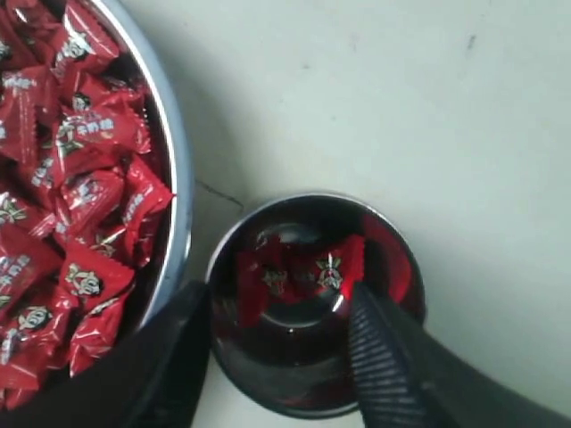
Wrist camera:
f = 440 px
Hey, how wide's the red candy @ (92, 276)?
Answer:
Around 2.5 centimetres.
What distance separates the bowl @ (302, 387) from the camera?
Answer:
Around 14.5 centimetres.
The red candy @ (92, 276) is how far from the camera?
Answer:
Around 17.8 centimetres.
